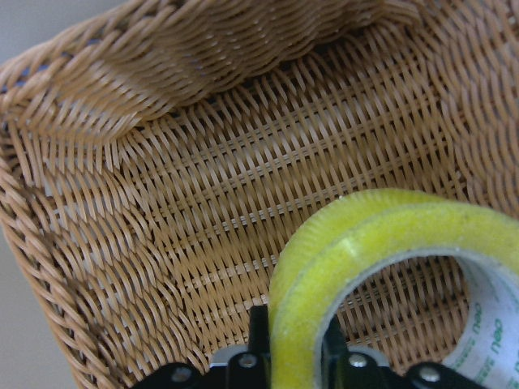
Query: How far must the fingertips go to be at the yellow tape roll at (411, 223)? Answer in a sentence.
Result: The yellow tape roll at (411, 223) is located 6.9 centimetres from the end effector's fingertips.
